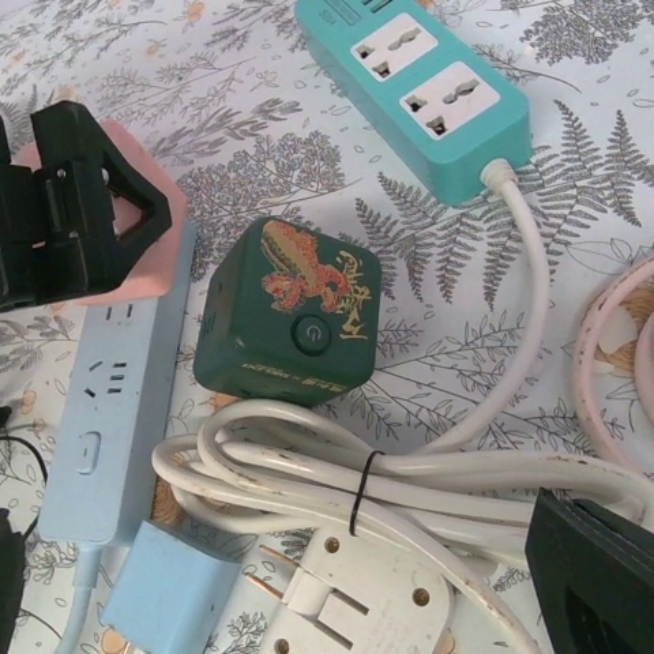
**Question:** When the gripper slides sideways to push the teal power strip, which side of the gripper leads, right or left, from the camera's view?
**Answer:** right

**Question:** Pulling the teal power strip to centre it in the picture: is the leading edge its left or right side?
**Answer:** left

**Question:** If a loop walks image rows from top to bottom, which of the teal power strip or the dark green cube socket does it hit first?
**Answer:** the teal power strip

